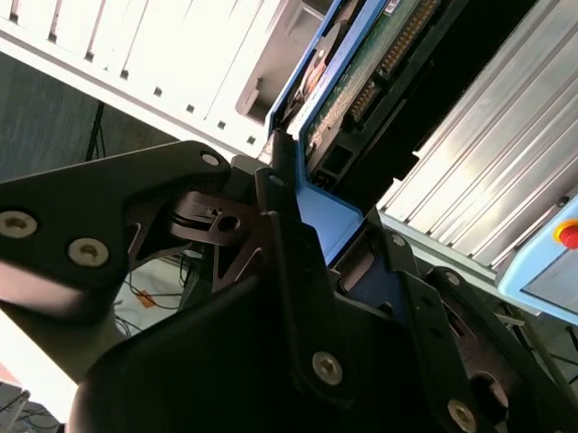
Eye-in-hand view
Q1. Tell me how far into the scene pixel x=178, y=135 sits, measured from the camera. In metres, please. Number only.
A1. 0.468

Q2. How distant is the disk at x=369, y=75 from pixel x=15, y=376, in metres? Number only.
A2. 0.113

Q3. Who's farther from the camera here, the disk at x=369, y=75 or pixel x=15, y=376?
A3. disk at x=369, y=75

